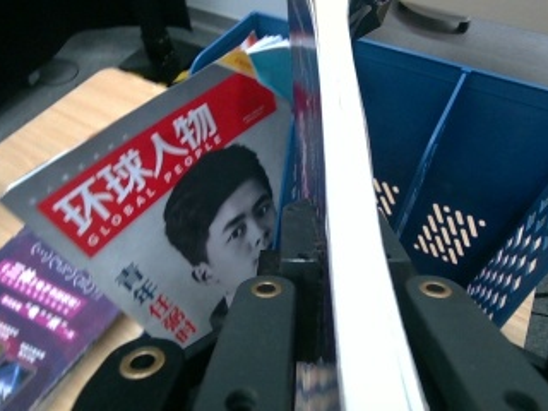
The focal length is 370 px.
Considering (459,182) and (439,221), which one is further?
(439,221)

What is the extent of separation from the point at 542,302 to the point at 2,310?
120.3 centimetres

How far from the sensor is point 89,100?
2.232 feet

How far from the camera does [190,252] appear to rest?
1.012 ft

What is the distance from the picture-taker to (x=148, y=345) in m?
0.062

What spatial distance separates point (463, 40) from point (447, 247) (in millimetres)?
1702

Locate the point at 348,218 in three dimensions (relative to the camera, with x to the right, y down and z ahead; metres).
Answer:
(0.014, 0.002, 0.071)

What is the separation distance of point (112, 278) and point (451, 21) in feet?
6.590

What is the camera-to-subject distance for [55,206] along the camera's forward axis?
23.3 centimetres

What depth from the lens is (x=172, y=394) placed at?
0.054 metres

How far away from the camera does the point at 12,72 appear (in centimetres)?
158.4

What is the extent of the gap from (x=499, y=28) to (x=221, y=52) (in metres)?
1.975

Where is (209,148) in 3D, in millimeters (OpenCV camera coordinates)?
(-49, -45, 293)

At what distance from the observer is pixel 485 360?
52 mm

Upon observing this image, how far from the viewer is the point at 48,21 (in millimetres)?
1600

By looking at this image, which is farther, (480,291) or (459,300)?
(480,291)

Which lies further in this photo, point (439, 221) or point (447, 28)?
point (447, 28)

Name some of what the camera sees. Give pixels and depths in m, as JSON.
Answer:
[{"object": "held magazine", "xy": [345, 213], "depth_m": 0.071}]
